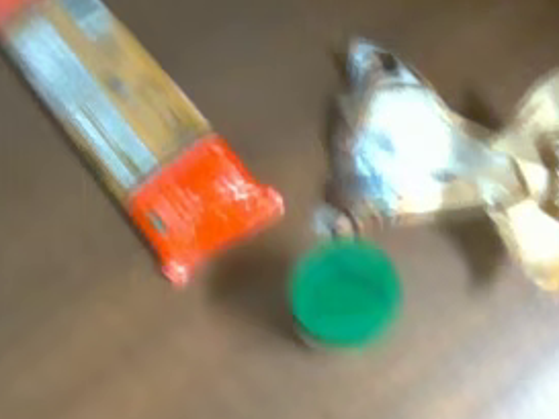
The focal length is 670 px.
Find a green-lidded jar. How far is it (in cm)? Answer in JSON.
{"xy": [345, 295], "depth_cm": 39.8}
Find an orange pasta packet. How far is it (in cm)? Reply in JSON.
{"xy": [119, 105], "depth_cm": 49.9}
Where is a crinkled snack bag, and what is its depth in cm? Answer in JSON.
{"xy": [471, 148], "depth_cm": 44.6}
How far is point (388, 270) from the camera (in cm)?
39.8
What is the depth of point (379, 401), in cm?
46.4
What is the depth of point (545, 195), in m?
0.408
